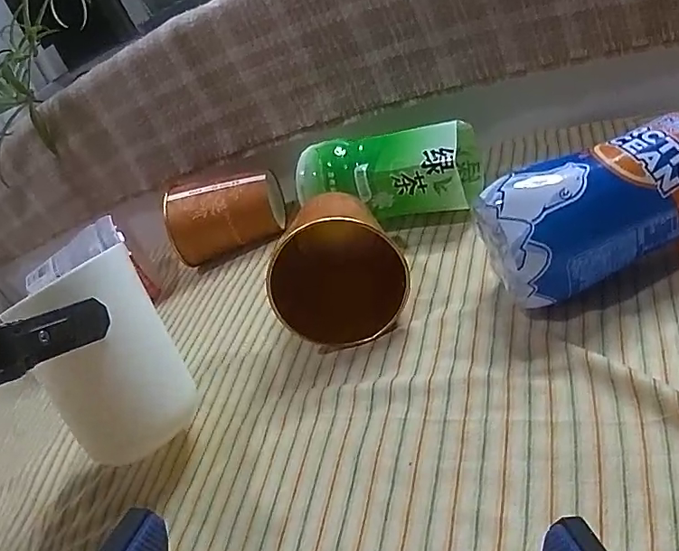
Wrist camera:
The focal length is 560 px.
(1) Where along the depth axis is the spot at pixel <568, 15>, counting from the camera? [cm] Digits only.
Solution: 34.2
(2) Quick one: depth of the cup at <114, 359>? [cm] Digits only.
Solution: 23.2
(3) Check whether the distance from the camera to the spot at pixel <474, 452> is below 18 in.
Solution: Yes
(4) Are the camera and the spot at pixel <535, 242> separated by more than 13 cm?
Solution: Yes
